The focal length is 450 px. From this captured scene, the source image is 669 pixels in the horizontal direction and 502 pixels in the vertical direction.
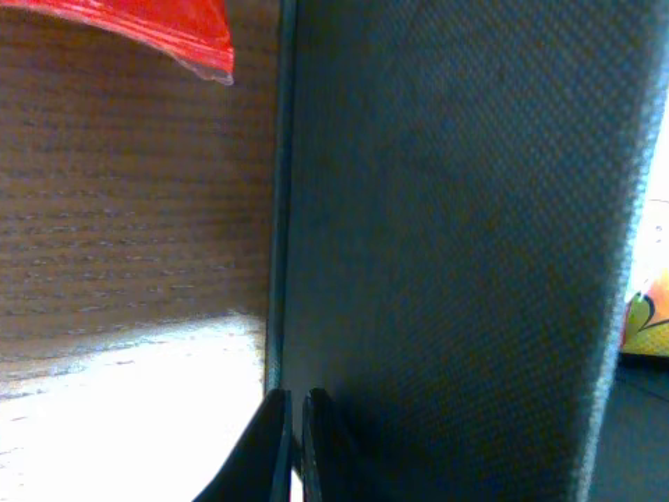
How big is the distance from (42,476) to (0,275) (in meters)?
0.049

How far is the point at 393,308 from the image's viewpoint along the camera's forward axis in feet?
0.235

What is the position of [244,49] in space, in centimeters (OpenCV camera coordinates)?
(-2.0, -4.5, 9.9)

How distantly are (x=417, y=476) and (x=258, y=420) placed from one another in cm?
2.7

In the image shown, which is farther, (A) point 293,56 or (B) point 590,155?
(A) point 293,56

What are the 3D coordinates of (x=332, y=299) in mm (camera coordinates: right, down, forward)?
(-1, 9, 89)

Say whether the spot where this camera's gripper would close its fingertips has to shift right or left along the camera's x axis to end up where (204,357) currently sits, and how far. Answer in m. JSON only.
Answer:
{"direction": "left", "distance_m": 0.023}

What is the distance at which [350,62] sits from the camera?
0.079 meters

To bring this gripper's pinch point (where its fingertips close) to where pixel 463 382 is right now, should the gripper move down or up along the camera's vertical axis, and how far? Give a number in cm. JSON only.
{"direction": "up", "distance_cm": 1.7}

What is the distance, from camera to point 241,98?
10.1 cm

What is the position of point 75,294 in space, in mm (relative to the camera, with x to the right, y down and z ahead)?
(-56, 10, 94)

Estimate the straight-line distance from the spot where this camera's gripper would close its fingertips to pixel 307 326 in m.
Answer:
0.018

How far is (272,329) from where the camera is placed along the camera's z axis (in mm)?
117

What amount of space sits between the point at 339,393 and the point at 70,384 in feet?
0.201

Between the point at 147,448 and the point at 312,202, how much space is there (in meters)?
0.074

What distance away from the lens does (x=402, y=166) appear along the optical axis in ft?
0.222

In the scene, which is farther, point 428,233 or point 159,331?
point 159,331

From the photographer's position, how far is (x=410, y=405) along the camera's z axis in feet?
0.226

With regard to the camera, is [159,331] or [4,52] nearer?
[4,52]

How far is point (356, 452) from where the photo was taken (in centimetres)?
6.7

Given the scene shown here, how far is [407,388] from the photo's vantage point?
69 millimetres

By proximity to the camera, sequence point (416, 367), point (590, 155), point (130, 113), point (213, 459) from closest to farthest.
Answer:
point (590, 155), point (416, 367), point (130, 113), point (213, 459)

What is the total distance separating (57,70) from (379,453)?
3.65 inches

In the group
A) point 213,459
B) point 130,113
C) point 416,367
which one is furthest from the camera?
point 213,459

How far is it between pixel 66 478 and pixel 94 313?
0.138 feet

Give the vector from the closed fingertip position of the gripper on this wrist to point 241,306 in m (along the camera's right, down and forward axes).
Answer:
(-0.014, -0.020, 0.018)

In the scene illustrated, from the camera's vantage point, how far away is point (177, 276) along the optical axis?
104 mm
